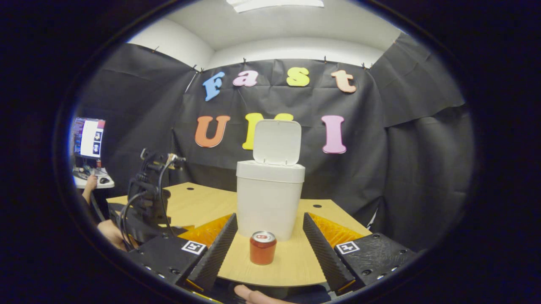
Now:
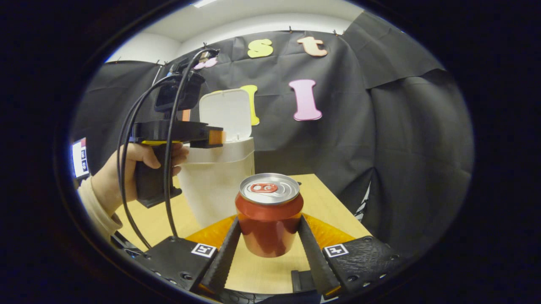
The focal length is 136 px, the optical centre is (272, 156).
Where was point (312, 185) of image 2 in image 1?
[330, 207]
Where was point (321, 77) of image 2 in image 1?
[348, 114]
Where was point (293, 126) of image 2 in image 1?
[321, 157]
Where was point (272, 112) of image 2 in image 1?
[304, 142]
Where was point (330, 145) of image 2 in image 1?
[348, 175]
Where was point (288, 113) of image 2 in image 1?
[318, 145]
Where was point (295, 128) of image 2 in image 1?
[322, 159]
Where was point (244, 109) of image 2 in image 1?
[294, 139]
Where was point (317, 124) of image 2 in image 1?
[340, 157]
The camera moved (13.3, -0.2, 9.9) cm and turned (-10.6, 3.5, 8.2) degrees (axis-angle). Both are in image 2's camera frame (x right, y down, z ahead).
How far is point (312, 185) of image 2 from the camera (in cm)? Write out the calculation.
In image 1: (330, 207)
Lens distortion: too large to triangulate
Depth ≈ 66.0 cm
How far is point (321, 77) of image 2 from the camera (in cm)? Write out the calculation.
In image 1: (348, 114)
Lens distortion: too large to triangulate
Depth ≈ 66.3 cm
